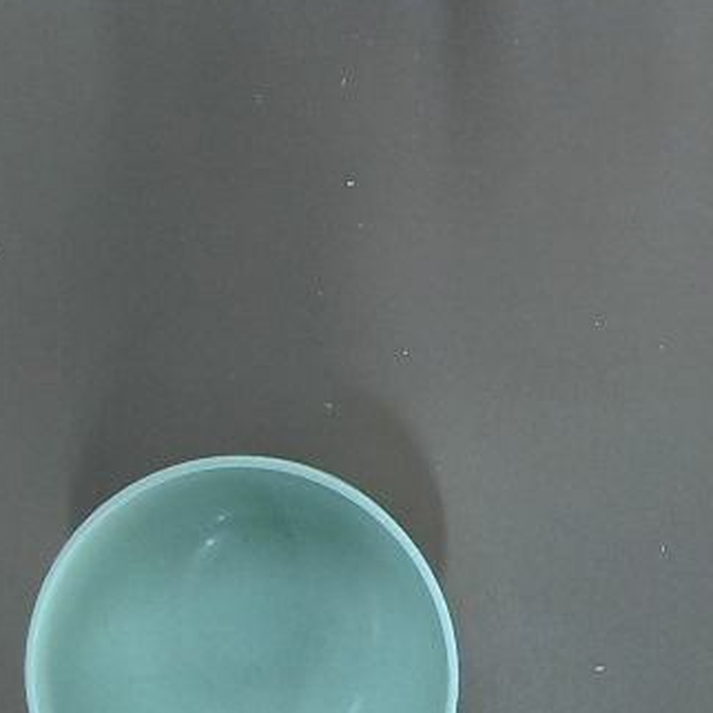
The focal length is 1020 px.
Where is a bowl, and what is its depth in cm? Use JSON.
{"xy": [242, 625], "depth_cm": 37.0}
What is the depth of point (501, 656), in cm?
37.1
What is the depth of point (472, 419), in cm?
37.1
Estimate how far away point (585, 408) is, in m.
0.369
